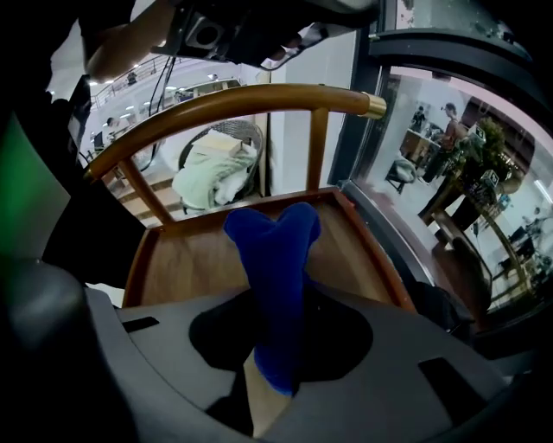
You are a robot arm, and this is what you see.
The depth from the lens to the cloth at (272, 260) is 8.4 cm.
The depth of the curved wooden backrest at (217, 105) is 8.3 cm.
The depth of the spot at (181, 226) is 15.8 cm.
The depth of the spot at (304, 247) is 9.5 cm.
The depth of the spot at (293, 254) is 8.8 cm.
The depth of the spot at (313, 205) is 17.7 cm.
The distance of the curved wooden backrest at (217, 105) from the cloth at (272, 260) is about 13.5 cm.
